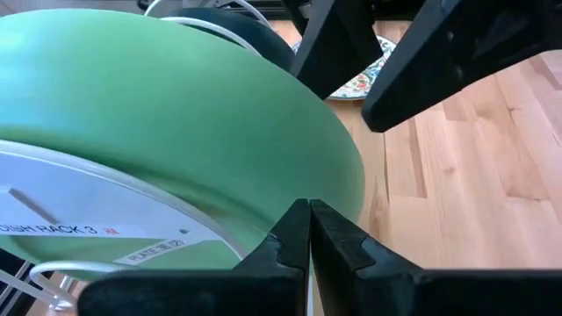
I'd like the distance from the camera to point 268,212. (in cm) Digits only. 11.0
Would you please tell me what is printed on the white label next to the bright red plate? The plate is green, not red; the label's visible text includes "RACK 3".
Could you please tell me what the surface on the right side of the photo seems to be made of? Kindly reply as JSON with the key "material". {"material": "wood"}
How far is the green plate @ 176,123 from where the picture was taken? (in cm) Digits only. 9.5
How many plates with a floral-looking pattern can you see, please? Just one.
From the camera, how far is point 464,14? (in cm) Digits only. 8.3
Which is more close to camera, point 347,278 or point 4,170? point 347,278
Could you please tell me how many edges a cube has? Twelve edges.
